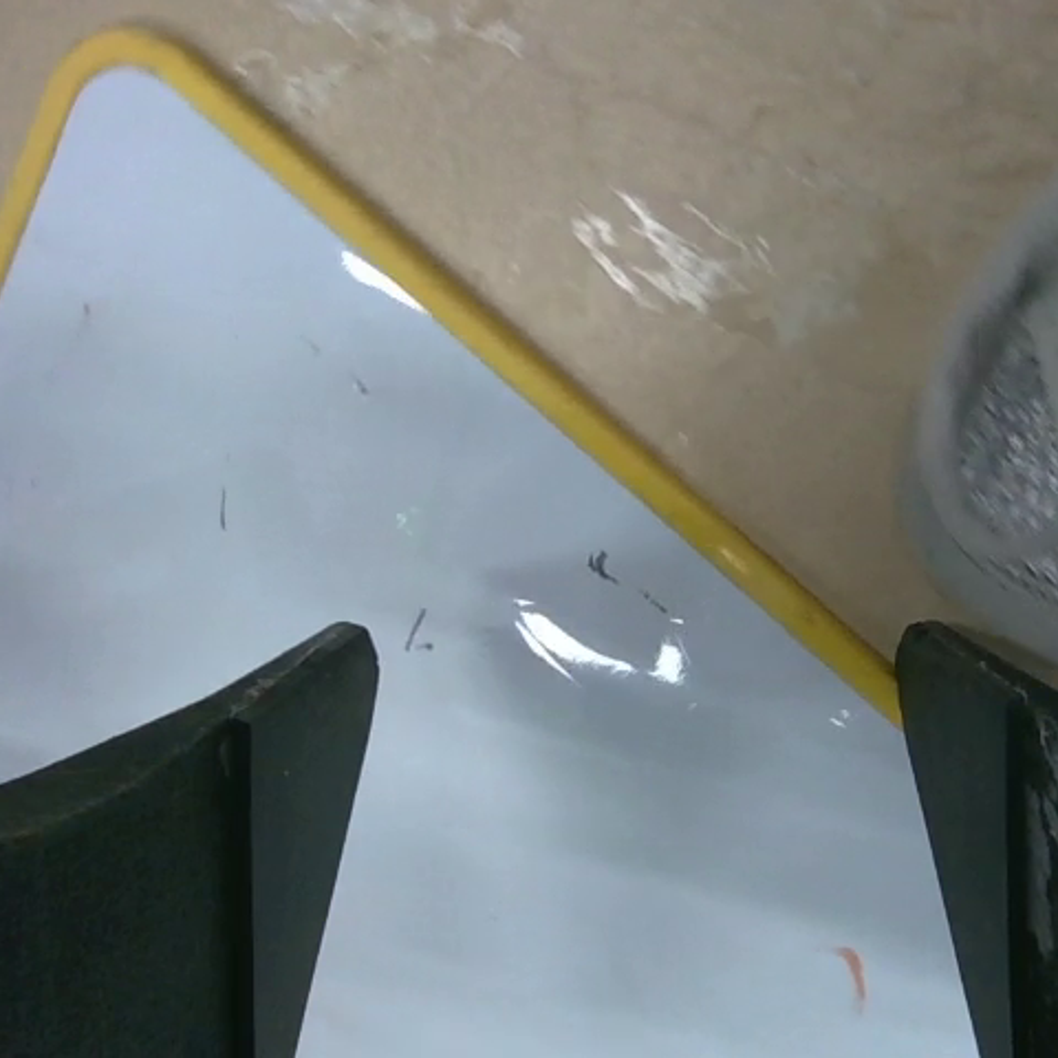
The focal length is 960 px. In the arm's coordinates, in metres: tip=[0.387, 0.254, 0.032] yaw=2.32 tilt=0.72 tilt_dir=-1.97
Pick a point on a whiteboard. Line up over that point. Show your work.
Whiteboard: at (245, 463)
Spot straight below the gripper: (666, 678)
Error right in the image ≈ -0.083 m
Error up in the image ≈ 0.035 m
Image right, in the arm's axes = (cos(yaw), sin(yaw)) = (cos(2.32), sin(2.32)) = (-0.681, 0.732)
Image up, in the arm's axes = (-sin(yaw), cos(yaw)) = (-0.732, -0.681)
Move = error right × image right + error up × image up = -0.083 × (-0.681, 0.732) + 0.035 × (-0.732, -0.681) = (0.031, -0.085) m
New position = tip + move = (0.387, 0.254) + (0.031, -0.085) = (0.418, 0.169) m
Distance to move = √(0.031² + (-0.085)²) = 0.090 m
Lined up before moving (within 0.02 m)? 0.090 ≥ 0.02, so no
